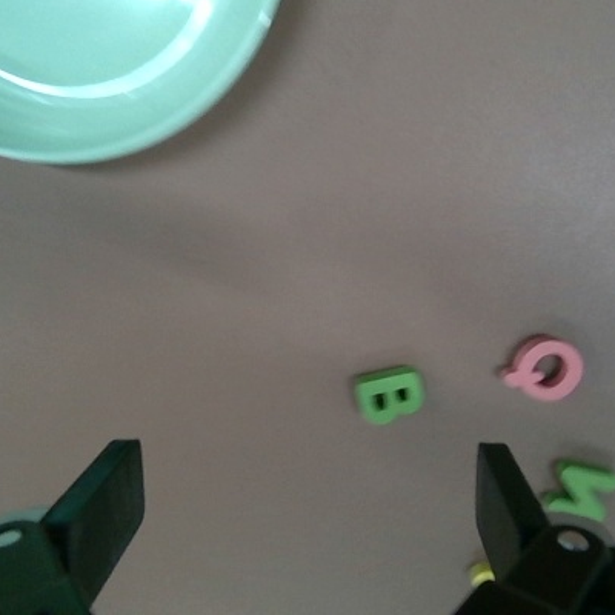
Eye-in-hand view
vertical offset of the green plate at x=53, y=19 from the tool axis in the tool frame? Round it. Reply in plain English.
Target offset 6 in up.
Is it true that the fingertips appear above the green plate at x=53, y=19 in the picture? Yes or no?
No.
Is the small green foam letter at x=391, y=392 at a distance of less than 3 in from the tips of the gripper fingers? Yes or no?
No.
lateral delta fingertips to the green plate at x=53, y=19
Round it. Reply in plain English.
5 in to the left.
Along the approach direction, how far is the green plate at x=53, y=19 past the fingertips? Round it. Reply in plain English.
4 in.
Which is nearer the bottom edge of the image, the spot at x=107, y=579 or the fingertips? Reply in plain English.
The spot at x=107, y=579 is nearer the bottom of the image than the fingertips.
